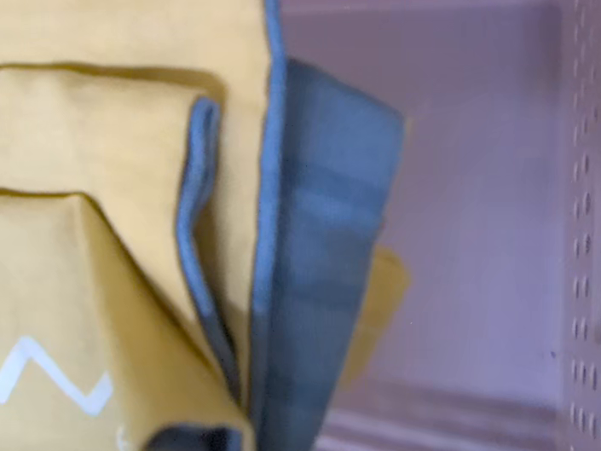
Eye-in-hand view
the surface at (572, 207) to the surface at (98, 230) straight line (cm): 23.3
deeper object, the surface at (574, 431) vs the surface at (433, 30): surface at (433, 30)
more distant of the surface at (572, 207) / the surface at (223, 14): surface at (572, 207)
